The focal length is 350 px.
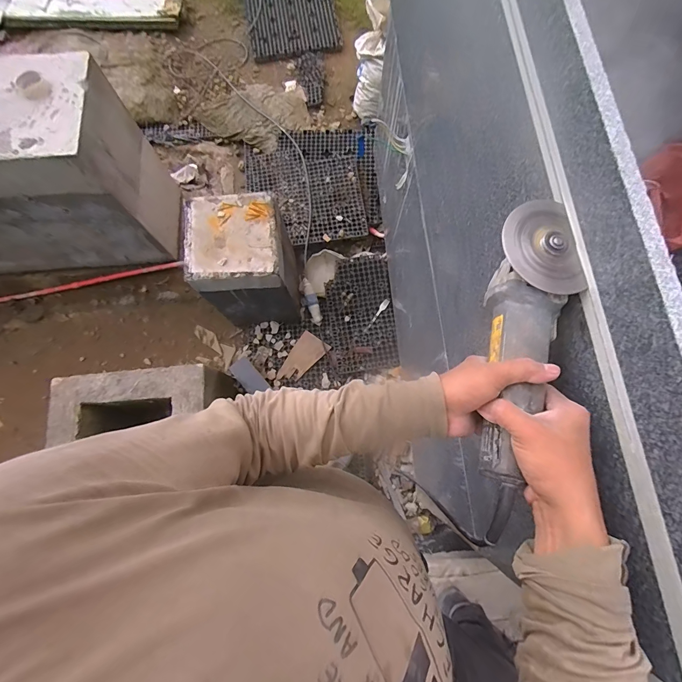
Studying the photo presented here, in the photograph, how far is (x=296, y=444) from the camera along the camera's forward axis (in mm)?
359

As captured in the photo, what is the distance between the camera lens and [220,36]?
5.918 feet

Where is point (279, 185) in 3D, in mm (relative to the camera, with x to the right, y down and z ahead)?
(-280, -713, 1608)

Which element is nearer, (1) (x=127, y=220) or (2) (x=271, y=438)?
(2) (x=271, y=438)

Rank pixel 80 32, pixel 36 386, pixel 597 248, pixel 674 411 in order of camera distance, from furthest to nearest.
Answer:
pixel 80 32 → pixel 36 386 → pixel 597 248 → pixel 674 411

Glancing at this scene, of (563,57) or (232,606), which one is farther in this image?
(563,57)

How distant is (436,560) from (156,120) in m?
2.241

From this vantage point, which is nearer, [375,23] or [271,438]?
[271,438]

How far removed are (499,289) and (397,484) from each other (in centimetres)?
120.2

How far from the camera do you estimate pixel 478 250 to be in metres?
0.616

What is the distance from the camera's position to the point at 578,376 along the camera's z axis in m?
0.373

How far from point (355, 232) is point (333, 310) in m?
0.370

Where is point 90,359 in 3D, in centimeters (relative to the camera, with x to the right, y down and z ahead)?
(-113.3, 8.1, 158.0)

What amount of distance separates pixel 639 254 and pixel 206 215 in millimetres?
1183

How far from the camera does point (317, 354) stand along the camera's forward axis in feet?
5.071

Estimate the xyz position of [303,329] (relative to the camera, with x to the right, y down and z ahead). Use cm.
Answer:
(-17.0, -5.2, 156.7)

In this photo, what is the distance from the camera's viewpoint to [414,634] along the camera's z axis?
0.266 m

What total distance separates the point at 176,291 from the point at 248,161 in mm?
725

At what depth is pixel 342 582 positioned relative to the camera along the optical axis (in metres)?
0.237

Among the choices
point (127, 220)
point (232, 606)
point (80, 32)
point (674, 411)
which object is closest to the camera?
point (232, 606)

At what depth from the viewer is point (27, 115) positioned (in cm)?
99.0

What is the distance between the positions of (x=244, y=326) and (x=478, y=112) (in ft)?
4.026

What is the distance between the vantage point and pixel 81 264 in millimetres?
1576
